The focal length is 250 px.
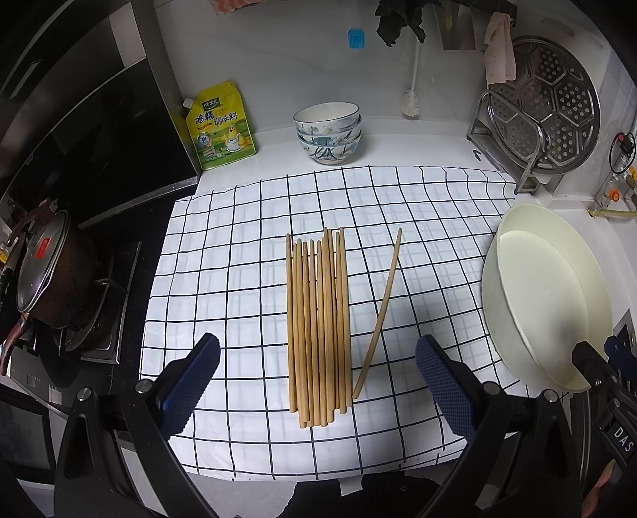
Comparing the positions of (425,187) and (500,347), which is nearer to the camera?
(500,347)

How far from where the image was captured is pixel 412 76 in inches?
14.58

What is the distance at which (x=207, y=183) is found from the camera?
1.460 feet

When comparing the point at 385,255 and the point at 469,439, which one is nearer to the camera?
the point at 469,439

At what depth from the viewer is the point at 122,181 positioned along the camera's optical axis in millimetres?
396

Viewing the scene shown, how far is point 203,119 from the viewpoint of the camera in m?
0.390

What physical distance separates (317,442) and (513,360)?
0.797 feet

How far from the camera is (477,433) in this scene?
44 millimetres

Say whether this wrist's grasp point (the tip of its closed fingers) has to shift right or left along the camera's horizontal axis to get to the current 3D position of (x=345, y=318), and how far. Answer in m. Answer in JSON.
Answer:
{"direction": "right", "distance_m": 0.033}

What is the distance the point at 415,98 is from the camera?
40.5cm

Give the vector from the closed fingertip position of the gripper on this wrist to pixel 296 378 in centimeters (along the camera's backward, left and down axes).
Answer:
(-11.9, 2.4, 8.8)

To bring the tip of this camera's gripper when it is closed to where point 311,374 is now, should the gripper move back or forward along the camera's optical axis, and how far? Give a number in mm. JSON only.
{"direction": "forward", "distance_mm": 121}

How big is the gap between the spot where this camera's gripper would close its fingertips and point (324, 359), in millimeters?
146

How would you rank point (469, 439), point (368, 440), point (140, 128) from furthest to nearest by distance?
1. point (140, 128)
2. point (368, 440)
3. point (469, 439)

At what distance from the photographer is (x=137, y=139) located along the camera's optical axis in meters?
0.330

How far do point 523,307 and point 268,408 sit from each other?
35.2 centimetres

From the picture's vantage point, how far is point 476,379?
6.8 cm

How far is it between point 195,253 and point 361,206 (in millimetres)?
272

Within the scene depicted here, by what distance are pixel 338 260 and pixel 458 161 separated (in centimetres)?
38.4

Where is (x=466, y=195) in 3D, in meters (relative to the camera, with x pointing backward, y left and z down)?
(-0.378, -0.277, -0.134)

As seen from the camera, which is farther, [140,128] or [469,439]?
[140,128]

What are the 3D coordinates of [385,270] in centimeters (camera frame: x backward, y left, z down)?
(-31.4, -9.0, 0.4)

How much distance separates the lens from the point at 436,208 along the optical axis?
36.6cm

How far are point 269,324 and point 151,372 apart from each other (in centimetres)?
18.4

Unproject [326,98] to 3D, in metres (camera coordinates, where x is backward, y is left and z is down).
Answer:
(-0.418, -0.018, -0.349)

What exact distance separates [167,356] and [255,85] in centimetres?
49.7

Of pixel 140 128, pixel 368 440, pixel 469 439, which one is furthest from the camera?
pixel 140 128
